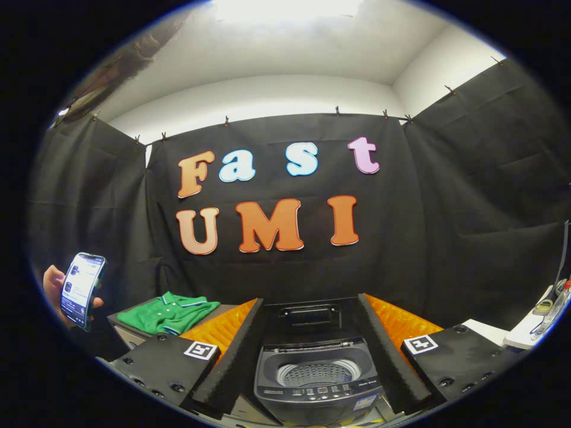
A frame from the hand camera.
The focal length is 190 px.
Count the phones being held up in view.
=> One phone
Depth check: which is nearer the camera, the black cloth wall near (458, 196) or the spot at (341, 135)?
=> the black cloth wall near (458, 196)
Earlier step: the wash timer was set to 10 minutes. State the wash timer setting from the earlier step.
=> The wash timer was set to 10 minutes.
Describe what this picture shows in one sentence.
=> A fisheye view past a gripper's two jaws shows a small top-loading washing machine, a folded green garment, a hand holding a phone, and black cloth with letters spelling "Fast UMI".
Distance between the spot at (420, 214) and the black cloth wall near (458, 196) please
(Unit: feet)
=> around 1.0 feet
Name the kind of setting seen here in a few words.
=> An indoor space enclosed by black curtains
